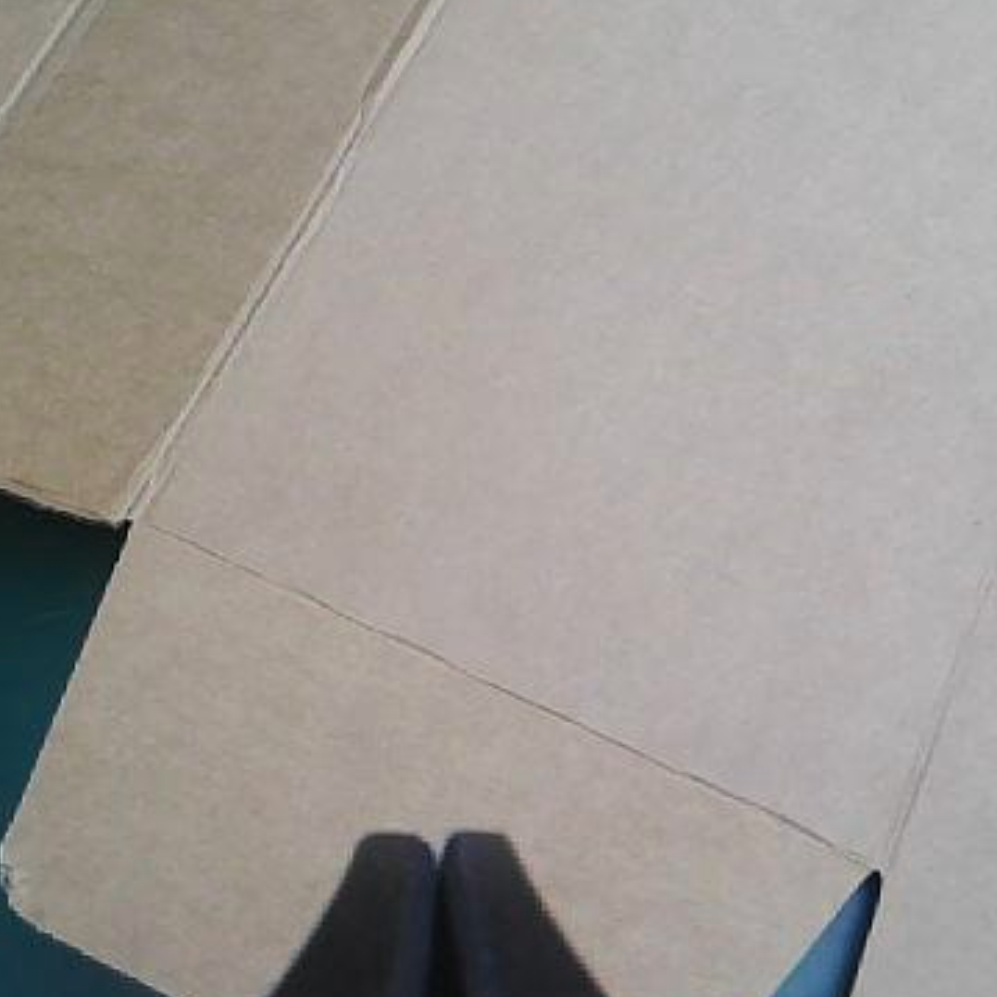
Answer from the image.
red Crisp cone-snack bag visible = No.
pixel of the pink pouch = Not in view.
